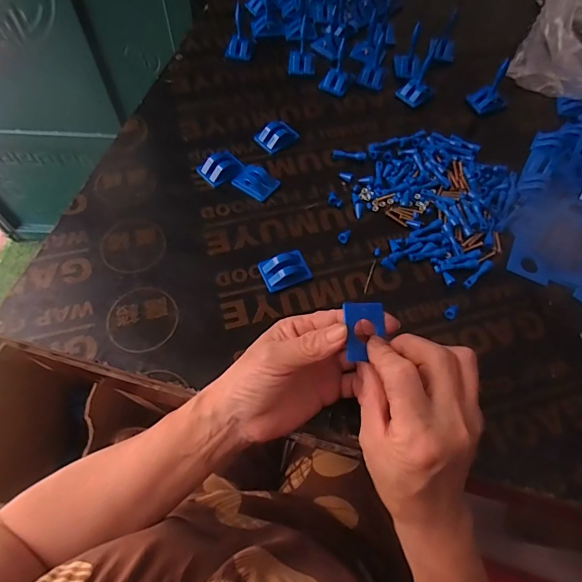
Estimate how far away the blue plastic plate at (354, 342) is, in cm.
28.5
